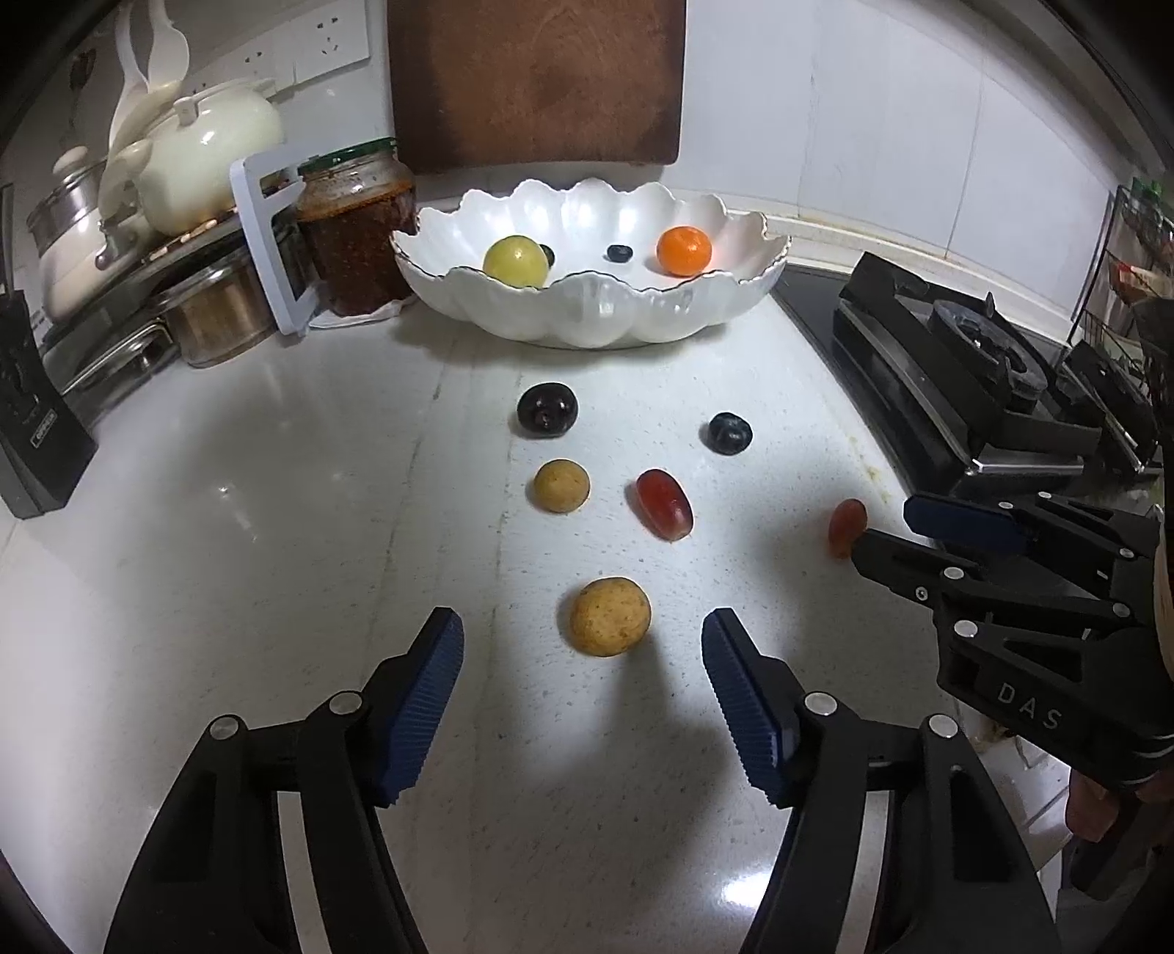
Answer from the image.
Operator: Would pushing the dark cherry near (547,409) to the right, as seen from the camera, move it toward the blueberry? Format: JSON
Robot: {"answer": "yes"}
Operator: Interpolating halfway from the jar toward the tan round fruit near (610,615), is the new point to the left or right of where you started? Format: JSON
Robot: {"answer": "right"}
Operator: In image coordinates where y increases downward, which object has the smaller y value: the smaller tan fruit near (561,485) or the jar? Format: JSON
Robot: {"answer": "the jar"}
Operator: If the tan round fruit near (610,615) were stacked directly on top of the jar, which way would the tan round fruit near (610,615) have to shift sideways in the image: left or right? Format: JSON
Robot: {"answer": "left"}
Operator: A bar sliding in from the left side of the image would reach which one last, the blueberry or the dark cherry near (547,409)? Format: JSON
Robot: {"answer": "the blueberry"}
